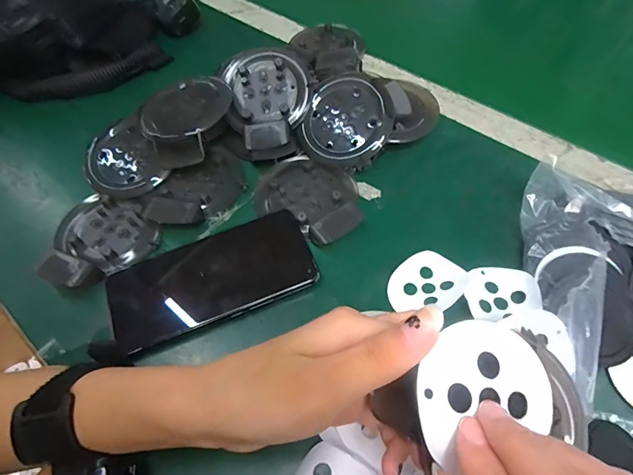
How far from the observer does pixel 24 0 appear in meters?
0.410

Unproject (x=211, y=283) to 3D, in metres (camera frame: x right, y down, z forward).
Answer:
(-0.079, 0.034, 0.293)

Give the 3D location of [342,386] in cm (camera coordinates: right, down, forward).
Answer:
(1.0, 5.7, 15.0)

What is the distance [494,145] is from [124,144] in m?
0.351

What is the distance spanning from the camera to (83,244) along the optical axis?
331mm

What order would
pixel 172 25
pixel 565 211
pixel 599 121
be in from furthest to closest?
pixel 599 121, pixel 172 25, pixel 565 211

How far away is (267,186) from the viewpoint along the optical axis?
35.3cm

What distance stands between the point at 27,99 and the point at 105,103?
0.272 feet

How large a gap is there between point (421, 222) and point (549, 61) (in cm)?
64.4

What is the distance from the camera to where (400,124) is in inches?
14.31

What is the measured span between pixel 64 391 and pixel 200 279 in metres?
0.113

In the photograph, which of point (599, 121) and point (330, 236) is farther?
point (599, 121)

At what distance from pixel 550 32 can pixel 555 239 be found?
24.13 inches

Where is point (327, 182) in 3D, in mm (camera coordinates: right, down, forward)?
(10, -49, 348)

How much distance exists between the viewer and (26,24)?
1.268 feet

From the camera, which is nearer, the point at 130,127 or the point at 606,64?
the point at 130,127

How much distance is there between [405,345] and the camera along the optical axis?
149 millimetres

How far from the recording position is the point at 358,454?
0.747ft

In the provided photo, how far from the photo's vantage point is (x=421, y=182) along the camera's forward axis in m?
0.348

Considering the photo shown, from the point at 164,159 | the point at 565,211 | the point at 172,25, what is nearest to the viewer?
the point at 565,211

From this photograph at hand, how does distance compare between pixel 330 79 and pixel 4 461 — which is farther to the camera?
pixel 330 79

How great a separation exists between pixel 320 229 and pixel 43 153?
13.56 inches

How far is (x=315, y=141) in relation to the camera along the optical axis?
1.178 feet
